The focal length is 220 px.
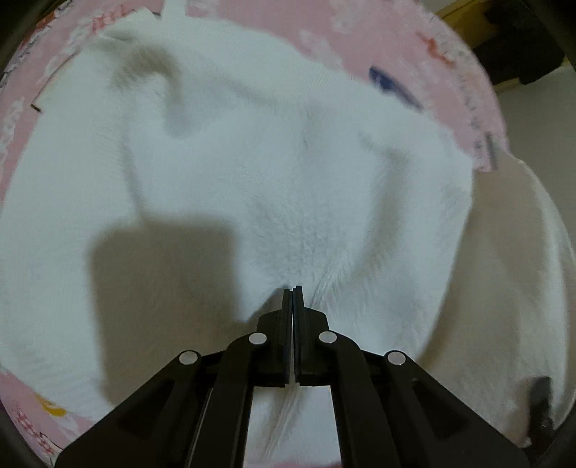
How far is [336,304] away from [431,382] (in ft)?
0.306

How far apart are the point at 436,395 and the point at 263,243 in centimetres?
11.5

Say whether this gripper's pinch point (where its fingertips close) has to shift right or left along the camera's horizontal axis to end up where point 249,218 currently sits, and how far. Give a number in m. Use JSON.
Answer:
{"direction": "left", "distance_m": 0.024}

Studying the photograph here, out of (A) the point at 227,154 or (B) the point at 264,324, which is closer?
(B) the point at 264,324

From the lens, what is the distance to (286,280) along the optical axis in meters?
0.132

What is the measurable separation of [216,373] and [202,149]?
123 mm

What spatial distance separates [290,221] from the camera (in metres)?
0.134

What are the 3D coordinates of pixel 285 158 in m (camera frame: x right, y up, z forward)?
(-0.003, 0.051, 0.137)

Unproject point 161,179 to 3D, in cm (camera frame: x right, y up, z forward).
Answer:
(-7.8, 3.5, 11.6)

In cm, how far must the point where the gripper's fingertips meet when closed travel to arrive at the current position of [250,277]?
2.6

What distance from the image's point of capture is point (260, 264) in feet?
0.422

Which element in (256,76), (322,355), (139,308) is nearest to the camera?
(322,355)

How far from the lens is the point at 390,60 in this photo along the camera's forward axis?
0.221m

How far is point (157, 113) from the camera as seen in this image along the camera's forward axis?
0.115m

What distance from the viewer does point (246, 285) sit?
0.411 ft

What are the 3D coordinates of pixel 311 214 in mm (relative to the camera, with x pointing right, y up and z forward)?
(13, 14, 138)

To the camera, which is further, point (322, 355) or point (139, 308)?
point (139, 308)

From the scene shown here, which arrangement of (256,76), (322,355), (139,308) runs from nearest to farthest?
(322,355), (139,308), (256,76)

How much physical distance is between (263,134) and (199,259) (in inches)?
3.52

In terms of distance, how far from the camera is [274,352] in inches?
2.88

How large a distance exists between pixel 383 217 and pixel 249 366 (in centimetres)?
13.9

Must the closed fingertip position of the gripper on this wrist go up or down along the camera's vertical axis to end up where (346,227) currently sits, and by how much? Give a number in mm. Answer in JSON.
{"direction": "up", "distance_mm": 41}

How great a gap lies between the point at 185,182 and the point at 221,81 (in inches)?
3.31

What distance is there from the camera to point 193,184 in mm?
121

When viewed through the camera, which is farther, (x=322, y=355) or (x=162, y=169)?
(x=162, y=169)

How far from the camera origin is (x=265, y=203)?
0.131m

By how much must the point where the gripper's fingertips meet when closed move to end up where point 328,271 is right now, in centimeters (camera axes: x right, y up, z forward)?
(2.5, 1.3, 1.1)
